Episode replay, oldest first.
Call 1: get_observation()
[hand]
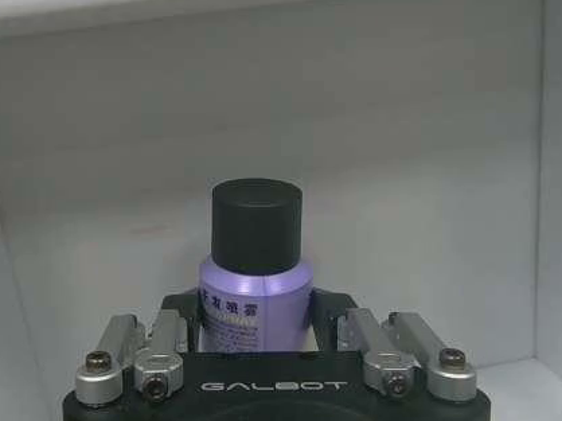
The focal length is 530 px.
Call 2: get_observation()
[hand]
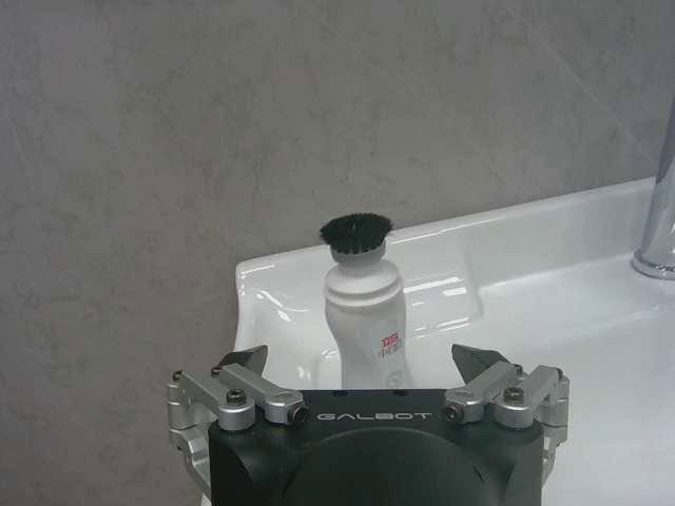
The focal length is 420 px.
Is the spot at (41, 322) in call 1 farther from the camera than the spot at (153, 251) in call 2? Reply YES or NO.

NO

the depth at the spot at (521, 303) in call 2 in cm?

37.3

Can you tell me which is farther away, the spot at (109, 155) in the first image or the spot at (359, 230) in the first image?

spot at (359, 230) in the first image

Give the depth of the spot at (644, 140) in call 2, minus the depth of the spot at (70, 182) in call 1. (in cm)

18.3

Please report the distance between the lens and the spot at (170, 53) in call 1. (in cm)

21.6

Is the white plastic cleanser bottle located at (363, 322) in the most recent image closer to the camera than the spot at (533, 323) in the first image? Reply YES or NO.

YES

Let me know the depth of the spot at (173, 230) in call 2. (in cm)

37.2

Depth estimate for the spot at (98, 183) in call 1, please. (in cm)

22.5

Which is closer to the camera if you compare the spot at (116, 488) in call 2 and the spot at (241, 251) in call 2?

spot at (241, 251) in call 2

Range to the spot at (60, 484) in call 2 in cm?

45.7

